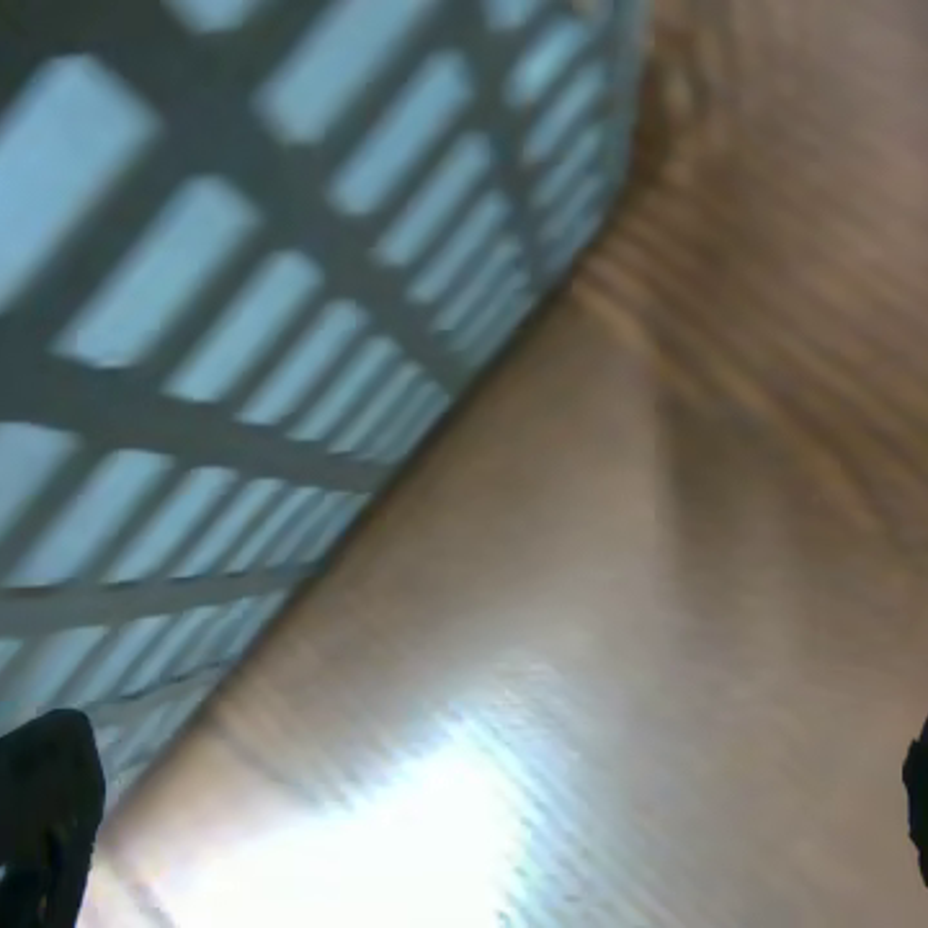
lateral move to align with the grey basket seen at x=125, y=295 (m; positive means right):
-0.042
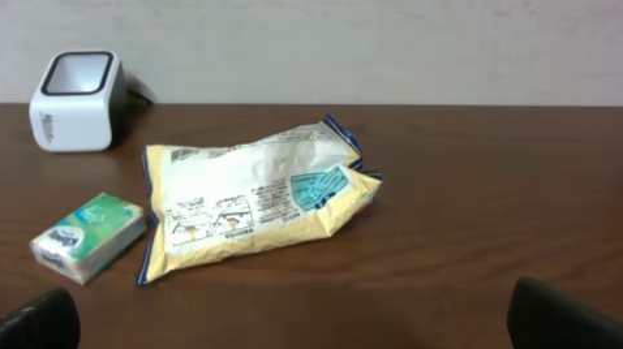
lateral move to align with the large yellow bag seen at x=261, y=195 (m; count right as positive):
-0.020
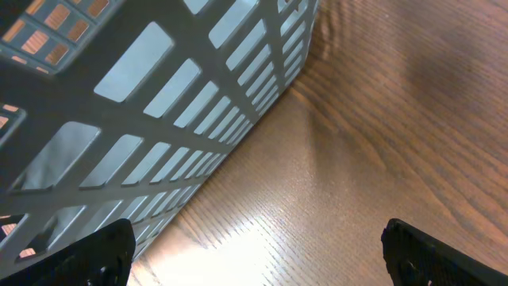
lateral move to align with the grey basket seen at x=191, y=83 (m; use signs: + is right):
-0.025
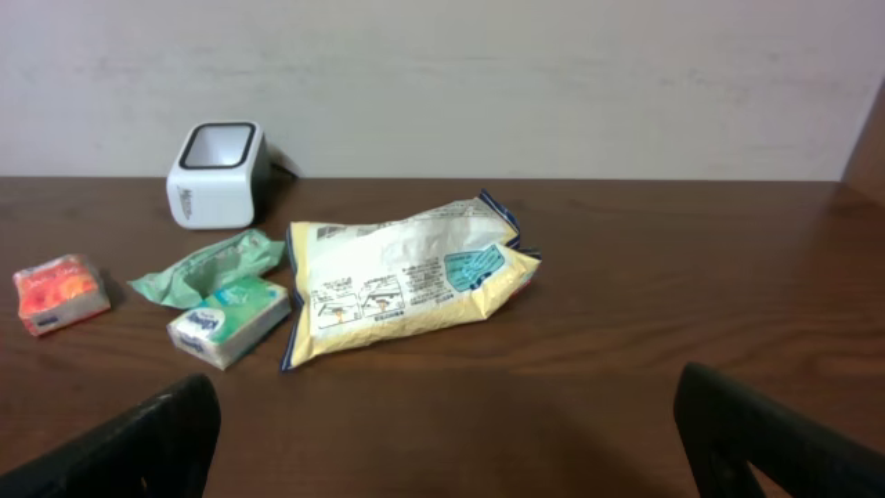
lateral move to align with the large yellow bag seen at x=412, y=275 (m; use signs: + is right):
-0.020
